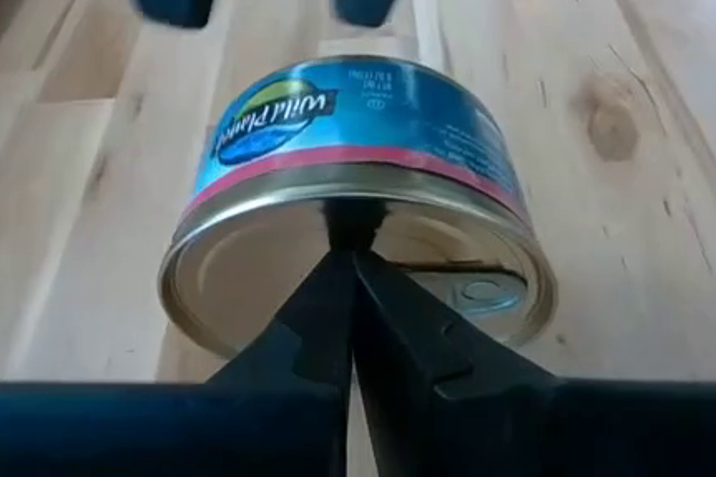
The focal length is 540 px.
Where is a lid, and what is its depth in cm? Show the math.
Pixel: (253, 245)
Opposite edges: (165, 264), (538, 249)
Size in the image = √((538 − 165)² + (264 − 249)²) = 373 px
Physical size ≈ 6.9 cm
Distance from the camera = focal length × physical size ÷ size in the image = 540 × 6.9 ÷ 373 = 10.0 cm
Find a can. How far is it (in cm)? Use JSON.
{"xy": [356, 127], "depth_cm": 9.7}
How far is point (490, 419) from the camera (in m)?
0.04
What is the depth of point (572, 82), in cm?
21.1
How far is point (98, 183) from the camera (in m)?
0.21
